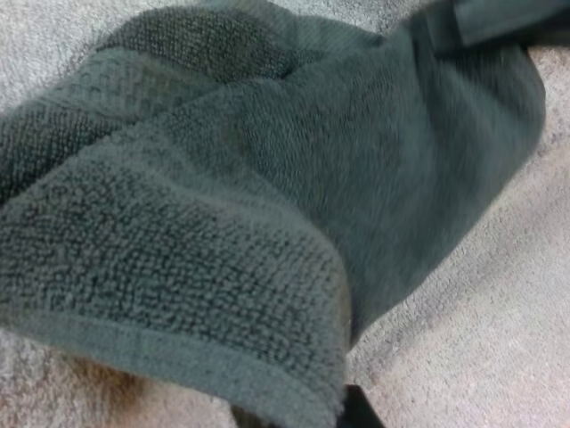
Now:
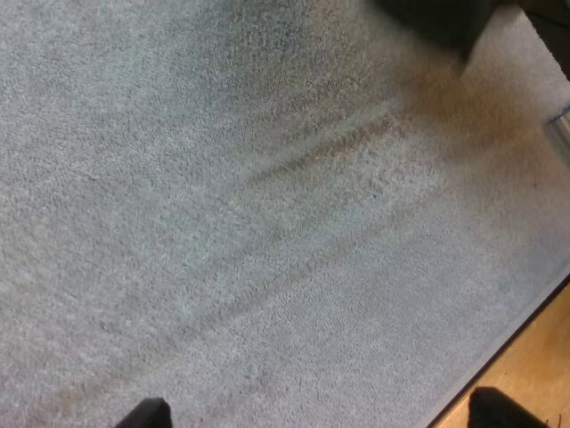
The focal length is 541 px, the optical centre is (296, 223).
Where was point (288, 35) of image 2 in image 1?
out of view
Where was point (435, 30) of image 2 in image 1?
out of view
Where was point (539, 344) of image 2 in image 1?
out of view
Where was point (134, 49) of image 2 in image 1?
out of view
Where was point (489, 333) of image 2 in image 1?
out of view
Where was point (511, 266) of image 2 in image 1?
out of view
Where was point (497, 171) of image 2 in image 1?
out of view
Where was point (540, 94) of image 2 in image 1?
out of view
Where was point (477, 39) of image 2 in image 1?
out of view
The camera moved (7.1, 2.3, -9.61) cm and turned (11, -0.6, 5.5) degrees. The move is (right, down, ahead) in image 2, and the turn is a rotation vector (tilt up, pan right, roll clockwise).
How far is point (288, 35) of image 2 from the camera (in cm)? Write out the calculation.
Same point in image 1: out of view, so can't triangulate
Estimated depth ≈ 39.5 cm
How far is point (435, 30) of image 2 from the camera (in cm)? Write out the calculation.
Same point in image 1: out of view, so can't triangulate
Estimated depth ≈ 48.2 cm
